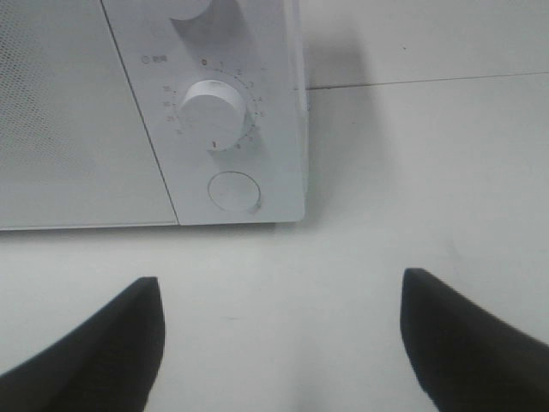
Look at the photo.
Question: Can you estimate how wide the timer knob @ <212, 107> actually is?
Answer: 37 millimeters

